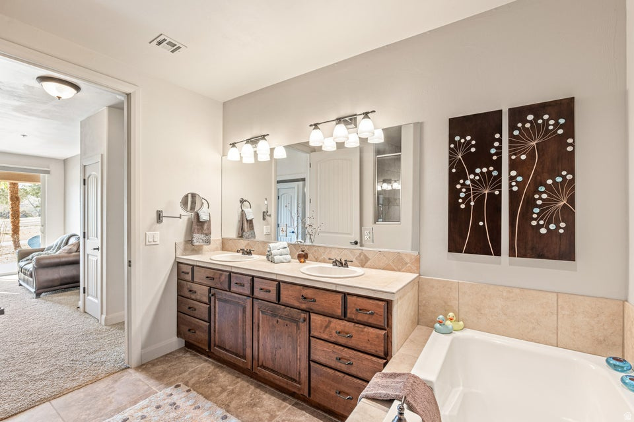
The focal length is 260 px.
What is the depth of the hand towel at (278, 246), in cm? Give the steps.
Edges: (267, 248), (287, 244)
Actual size ≈ 19.6 cm
Size in pixels = sqrt((287 - 267)^2 + (248 - 244)^2) = 20 px
Depth = focal length * actual size / size in pixels = 260 * 19.6 / 20 = 254.8 cm
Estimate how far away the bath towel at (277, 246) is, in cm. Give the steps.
Edges: (267, 248), (287, 244)
Actual size ≈ 19.6 cm
Size in pixels = sqrt((287 - 267)^2 + (248 - 244)^2) = 20 px
Depth = focal length * actual size / size in pixels = 260 * 19.6 / 20 = 254.8 cm
